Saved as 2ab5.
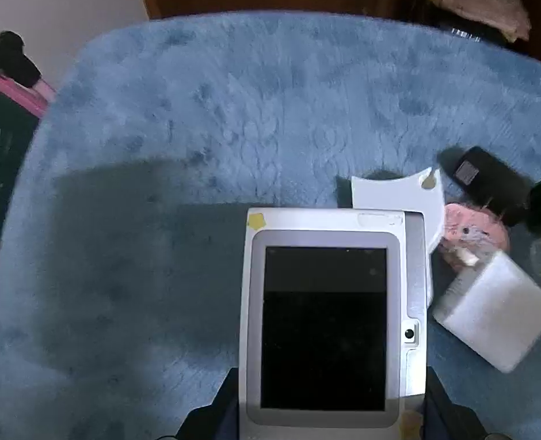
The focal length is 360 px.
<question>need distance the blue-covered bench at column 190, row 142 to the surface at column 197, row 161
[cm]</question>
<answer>2.0 centimeters.</answer>
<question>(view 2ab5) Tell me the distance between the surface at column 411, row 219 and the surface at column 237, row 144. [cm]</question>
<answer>17.3 centimeters.</answer>
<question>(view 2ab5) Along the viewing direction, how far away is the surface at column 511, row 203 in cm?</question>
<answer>20.2 centimeters.</answer>
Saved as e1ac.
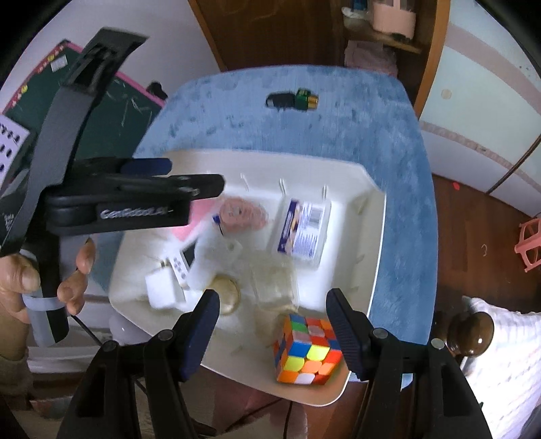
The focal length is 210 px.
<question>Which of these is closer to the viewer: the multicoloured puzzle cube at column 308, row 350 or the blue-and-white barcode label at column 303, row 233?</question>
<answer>The multicoloured puzzle cube.</answer>
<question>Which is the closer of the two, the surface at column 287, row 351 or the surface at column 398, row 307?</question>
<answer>The surface at column 287, row 351.</answer>
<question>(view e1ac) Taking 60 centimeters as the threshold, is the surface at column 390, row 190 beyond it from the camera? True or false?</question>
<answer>False.</answer>
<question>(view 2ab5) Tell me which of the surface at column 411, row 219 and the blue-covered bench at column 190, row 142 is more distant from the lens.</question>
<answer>The blue-covered bench at column 190, row 142.</answer>
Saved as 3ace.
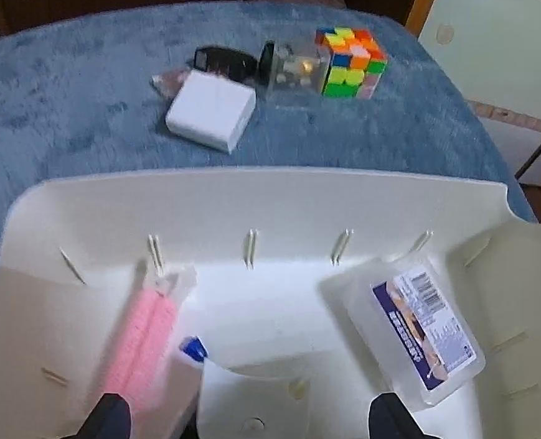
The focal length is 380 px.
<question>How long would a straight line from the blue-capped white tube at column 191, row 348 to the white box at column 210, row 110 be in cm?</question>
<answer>17.6 centimeters.</answer>
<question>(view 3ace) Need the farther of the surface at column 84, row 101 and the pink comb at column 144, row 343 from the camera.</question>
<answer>The surface at column 84, row 101.</answer>
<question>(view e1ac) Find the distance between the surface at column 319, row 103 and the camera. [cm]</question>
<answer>34.6 centimeters.</answer>
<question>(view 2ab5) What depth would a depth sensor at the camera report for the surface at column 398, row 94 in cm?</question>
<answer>26.6 centimeters.</answer>
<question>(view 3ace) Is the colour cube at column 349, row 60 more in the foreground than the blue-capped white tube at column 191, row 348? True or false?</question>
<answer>False.</answer>
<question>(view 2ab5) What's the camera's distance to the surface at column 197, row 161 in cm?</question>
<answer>24.8 centimeters.</answer>
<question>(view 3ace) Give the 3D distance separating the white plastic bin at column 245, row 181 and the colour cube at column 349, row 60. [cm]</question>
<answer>21.4 centimeters.</answer>
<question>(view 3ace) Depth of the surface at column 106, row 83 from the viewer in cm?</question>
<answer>34.3 centimeters.</answer>
